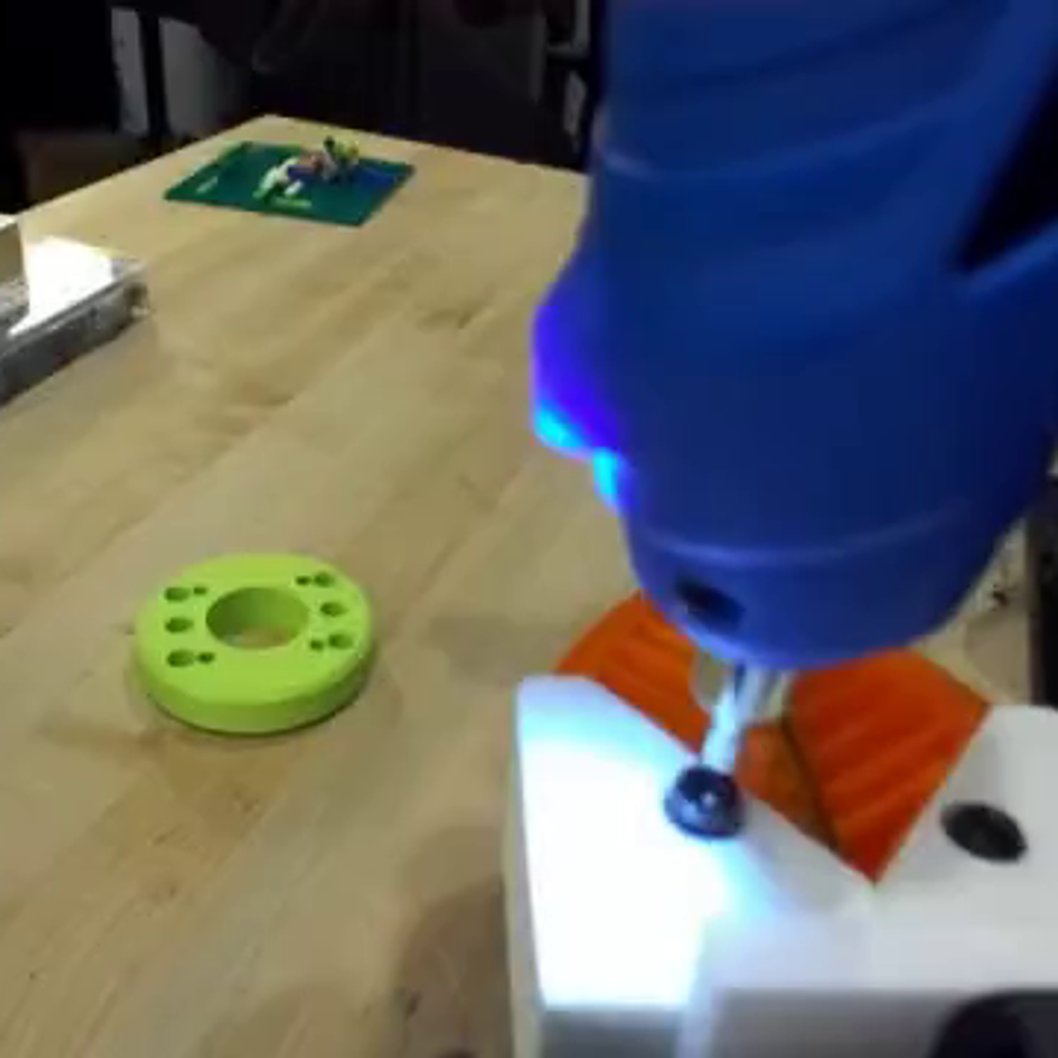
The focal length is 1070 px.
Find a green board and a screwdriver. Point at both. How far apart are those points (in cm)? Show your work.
Green board: pixel (295, 180), depth: about 89.8 cm
Screwdriver: pixel (862, 295), depth: about 7.4 cm
Gap in the image plane: about 33.2 cm
Depth gap = 89.8 - 7.4 = 82.4 cm
Distance = sqrt(gap in the image plane^2 + depth gap^2) = sqrt(33.2^2 + 82.4^2) = 88.8 cm
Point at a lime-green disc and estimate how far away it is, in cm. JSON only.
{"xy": [257, 639], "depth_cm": 41.8}
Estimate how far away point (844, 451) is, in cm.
8.2
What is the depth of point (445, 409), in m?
0.593
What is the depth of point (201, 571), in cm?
42.6
